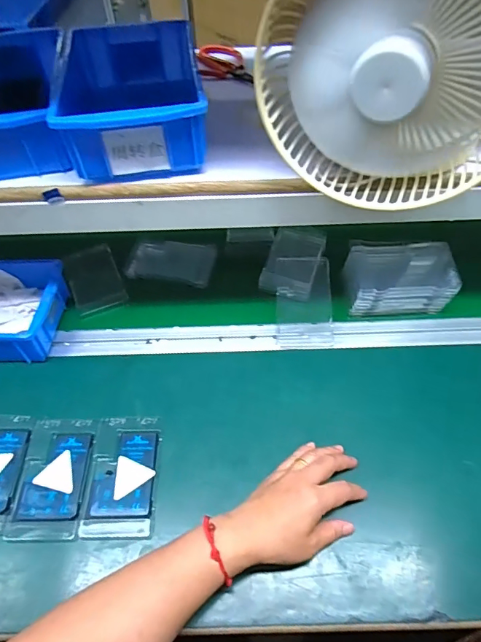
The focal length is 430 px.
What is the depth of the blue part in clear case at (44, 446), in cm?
47.7
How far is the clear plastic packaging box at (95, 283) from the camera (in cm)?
64.0
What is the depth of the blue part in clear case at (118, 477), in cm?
47.3
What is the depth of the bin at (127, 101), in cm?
44.0
